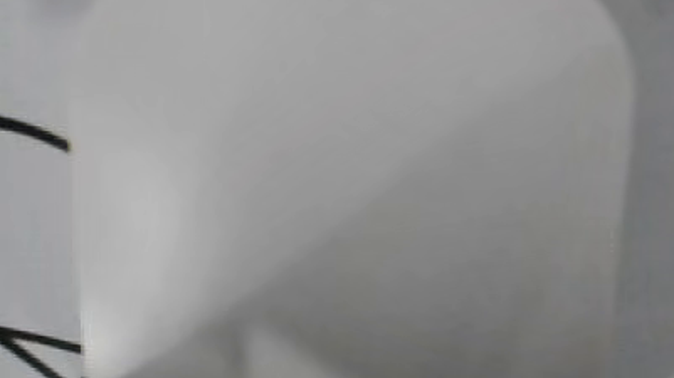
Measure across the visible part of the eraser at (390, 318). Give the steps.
Real size ≈ 6.0 cm
Edges: (81, 318), (609, 318)
Apparent size = 609 - 81 = 528 px
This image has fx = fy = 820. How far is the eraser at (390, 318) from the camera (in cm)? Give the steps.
Depth = focal length × real size / apparent size = 820 × 6.0 / 528 = 9.3 cm
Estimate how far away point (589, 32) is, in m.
0.084
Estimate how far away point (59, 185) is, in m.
0.127
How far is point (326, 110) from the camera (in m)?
0.087
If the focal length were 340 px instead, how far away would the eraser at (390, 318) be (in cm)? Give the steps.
Depth = focal length × real size / apparent size = 340 × 6.0 / 528 = 3.9 cm
